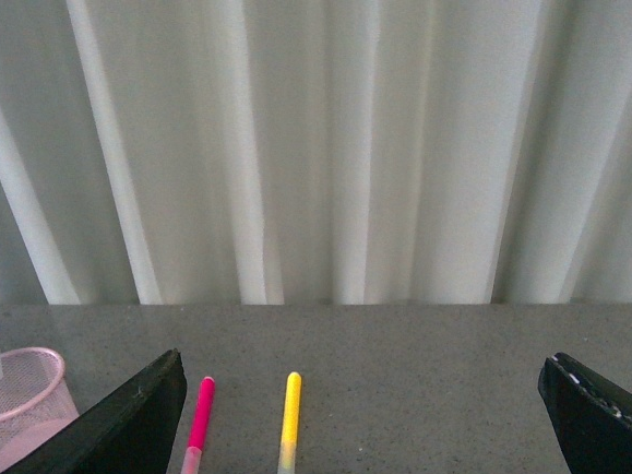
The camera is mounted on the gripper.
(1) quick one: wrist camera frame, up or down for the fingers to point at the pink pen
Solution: down
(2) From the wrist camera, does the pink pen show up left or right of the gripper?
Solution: left
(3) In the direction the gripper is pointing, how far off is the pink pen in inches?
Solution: 8.1
